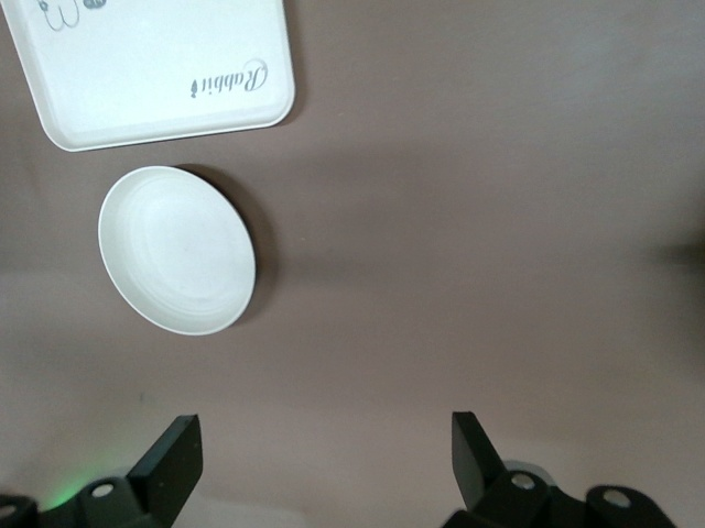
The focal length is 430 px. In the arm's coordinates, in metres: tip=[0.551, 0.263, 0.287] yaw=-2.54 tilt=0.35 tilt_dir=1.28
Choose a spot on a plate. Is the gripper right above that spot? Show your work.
Plate: at (177, 251)
Going straight down, the gripper lands at: (419, 235)
Offset right in the image ≈ -0.281 m
Offset up in the image ≈ -0.034 m
Image right, in the arm's axes = (cos(yaw), sin(yaw)) = (cos(-2.54), sin(-2.54)) = (-0.824, -0.566)
Image up, in the arm's axes = (-sin(yaw), cos(yaw)) = (0.566, -0.824)
Move = offset right × image right + offset up × image up = -0.281 × (-0.824, -0.566) + (-0.034) × (0.566, -0.824) = (0.212, 0.187) m
Target = tip + move = (0.551, 0.263) + (0.212, 0.187) = (0.763, 0.450) m
Distance to move = √(0.212² + 0.187²) = 0.283 m
Lined up (within 0.02 m)? 0.283 ≥ 0.02, so no
